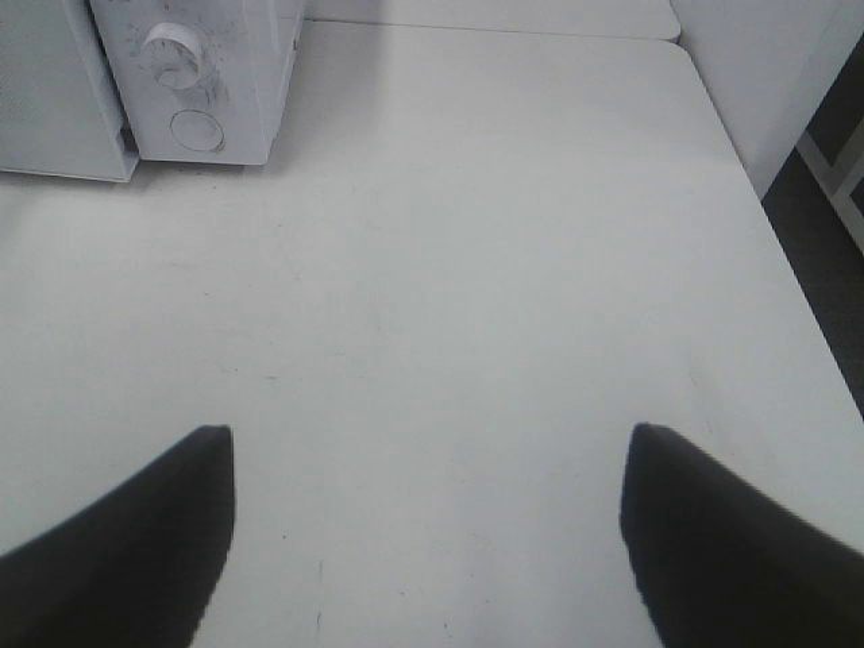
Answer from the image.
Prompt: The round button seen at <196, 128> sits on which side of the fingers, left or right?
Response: left

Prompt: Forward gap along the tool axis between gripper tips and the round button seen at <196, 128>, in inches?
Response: around 15.6 in

